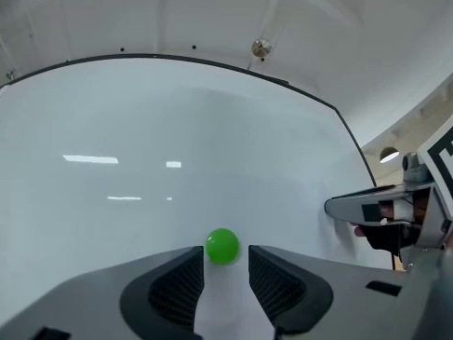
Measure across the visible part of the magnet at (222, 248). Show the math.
Real size ~ 3.1 cm
Opposite edges: (222, 228), (222, 265)
Size in pixels = 265 - 228 = 37 px
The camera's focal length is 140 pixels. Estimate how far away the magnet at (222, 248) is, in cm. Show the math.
Distance from the camera = focal length * real size / size in pixels = 140 * 3.1 / 37 = 11.7 cm
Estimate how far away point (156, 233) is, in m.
0.10
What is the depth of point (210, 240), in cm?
11.2
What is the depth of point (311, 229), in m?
0.16
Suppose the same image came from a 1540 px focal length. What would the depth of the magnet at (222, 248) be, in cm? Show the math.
Distance from the camera = focal length * real size / size in pixels = 1540 * 3.1 / 37 = 129.0 cm
